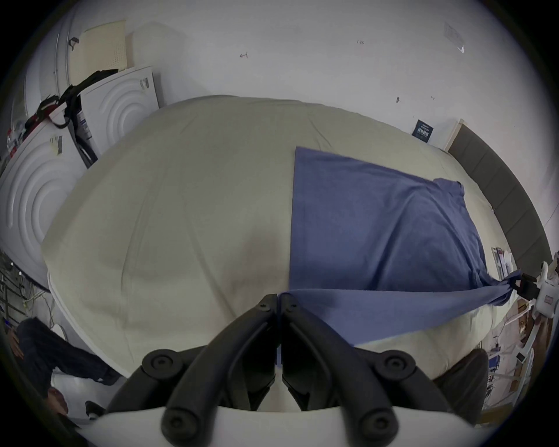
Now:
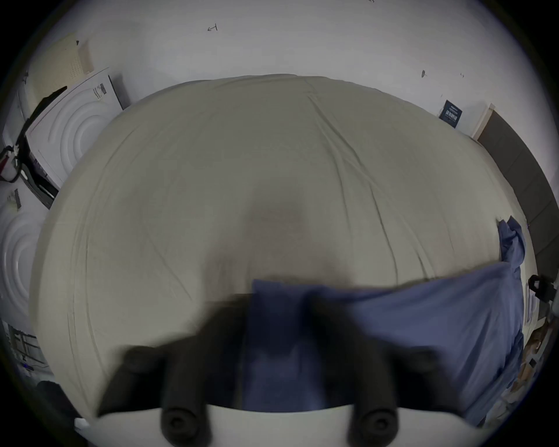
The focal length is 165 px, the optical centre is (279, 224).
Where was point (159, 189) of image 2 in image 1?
[241, 148]
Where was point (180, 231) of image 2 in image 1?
[259, 160]
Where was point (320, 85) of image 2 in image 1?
[317, 111]
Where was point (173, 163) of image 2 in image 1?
[245, 139]
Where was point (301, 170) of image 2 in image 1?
[306, 148]
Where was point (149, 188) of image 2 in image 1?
[233, 147]
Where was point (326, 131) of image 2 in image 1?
[318, 136]
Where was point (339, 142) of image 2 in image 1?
[324, 141]
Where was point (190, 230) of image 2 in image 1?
[264, 160]
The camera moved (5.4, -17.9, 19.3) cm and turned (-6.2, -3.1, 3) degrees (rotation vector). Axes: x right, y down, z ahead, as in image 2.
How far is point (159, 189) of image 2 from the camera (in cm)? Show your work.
In image 1: (241, 148)
Lens distortion: too large to triangulate
Depth ≈ 15.6 cm
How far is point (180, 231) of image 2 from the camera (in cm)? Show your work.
In image 1: (259, 160)
Lens distortion: too large to triangulate
Depth ≈ 13.1 cm
